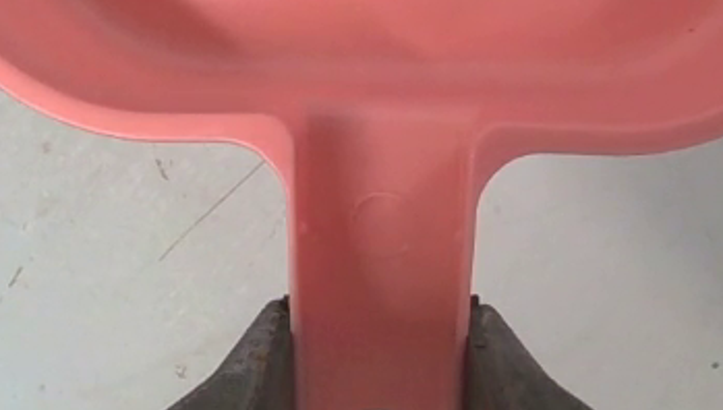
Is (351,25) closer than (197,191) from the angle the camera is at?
Yes

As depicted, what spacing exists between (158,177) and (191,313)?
0.043 metres

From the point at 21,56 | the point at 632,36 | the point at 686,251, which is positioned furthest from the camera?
the point at 686,251

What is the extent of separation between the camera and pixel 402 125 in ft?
0.405

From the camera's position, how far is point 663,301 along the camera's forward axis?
0.264 metres

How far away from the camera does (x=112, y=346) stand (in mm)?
280

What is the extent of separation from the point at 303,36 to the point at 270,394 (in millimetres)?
65

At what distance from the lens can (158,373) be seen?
28.0 centimetres

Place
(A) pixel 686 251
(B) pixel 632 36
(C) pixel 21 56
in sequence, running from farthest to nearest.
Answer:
(A) pixel 686 251 → (B) pixel 632 36 → (C) pixel 21 56

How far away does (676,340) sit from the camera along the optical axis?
26.6 cm

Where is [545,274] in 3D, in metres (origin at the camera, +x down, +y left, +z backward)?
(0.021, -0.055, -0.266)

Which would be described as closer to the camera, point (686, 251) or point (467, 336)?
point (467, 336)

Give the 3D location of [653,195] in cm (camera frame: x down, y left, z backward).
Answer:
(-0.3, -8.6, -26.0)

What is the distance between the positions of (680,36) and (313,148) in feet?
0.212

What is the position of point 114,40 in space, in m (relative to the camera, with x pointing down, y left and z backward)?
(-0.025, 0.038, -0.138)

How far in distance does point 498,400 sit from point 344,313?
0.112 feet

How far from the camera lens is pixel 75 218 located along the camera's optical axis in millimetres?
274

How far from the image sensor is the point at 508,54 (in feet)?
0.477

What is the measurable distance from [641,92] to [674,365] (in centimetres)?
15.6

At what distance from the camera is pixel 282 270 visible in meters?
0.272

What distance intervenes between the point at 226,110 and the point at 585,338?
0.177m

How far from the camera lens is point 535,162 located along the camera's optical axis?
0.857 ft

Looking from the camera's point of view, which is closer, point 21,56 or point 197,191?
point 21,56
